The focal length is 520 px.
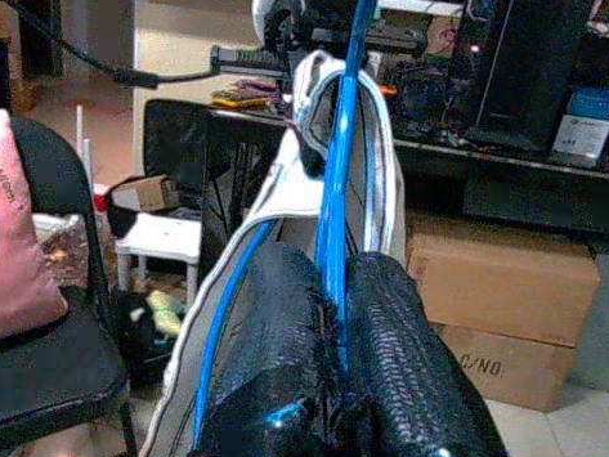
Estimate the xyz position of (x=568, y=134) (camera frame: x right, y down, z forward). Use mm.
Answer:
(614, -220, 1220)

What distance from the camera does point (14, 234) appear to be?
0.82 meters

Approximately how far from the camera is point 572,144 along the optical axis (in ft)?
4.02

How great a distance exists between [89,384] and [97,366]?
0.130 ft

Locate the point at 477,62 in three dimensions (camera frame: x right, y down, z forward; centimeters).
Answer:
(37.2, -35.9, 112.0)

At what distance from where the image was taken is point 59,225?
129.9cm

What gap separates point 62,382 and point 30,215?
0.28 meters

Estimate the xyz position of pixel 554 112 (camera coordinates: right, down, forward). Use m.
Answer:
(0.538, -0.251, 1.127)

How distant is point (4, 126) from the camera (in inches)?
32.33

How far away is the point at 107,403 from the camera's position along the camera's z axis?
0.80 m

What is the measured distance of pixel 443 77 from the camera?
1340 millimetres

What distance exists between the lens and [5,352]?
83.3 cm

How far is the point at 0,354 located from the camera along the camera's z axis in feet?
2.72

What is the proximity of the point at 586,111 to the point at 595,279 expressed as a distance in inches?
15.21

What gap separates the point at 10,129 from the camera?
32.84 inches
